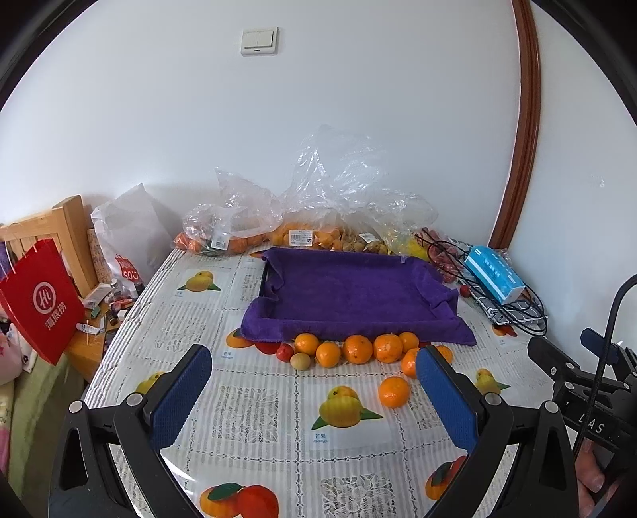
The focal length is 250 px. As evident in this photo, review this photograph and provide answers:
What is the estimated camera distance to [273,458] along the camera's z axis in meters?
0.208

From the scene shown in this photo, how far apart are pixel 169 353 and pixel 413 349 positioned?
0.350m

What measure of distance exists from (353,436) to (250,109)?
26.34 inches

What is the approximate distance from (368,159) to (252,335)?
41.1 centimetres

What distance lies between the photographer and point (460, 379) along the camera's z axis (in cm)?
7.8

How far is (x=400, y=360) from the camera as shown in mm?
335

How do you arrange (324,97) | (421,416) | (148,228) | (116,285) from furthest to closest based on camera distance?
1. (116,285)
2. (148,228)
3. (324,97)
4. (421,416)

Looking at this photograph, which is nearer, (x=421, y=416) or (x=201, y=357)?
(x=201, y=357)

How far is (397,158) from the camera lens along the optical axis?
561mm

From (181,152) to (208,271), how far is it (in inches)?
13.99

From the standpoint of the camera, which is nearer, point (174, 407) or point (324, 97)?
point (174, 407)

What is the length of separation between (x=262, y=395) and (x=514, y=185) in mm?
861

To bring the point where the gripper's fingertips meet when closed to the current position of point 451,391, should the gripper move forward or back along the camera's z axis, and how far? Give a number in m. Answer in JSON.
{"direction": "back", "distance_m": 0.056}

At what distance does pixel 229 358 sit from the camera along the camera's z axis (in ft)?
1.023

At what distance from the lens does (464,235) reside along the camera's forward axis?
68.6cm

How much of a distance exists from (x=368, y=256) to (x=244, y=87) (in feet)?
1.658

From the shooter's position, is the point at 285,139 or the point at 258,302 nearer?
the point at 258,302

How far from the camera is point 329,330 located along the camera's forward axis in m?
0.338

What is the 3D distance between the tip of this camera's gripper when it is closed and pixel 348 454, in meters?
0.187

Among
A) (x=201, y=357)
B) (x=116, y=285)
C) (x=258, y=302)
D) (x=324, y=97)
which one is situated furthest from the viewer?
(x=116, y=285)

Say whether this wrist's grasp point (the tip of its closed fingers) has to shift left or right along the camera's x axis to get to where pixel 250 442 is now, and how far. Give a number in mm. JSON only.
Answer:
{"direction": "left", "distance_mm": 70}

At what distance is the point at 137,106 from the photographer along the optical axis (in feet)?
1.382

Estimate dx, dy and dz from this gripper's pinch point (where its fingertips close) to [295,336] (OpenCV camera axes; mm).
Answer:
(-26, 49, 206)

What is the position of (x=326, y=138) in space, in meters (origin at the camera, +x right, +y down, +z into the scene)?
(0.023, -0.260, 0.409)

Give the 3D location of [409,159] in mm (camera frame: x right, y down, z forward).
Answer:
(251, -310, 561)

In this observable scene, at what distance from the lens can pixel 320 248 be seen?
55.6 centimetres

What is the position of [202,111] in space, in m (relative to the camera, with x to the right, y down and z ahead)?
(-0.283, -0.417, 0.468)
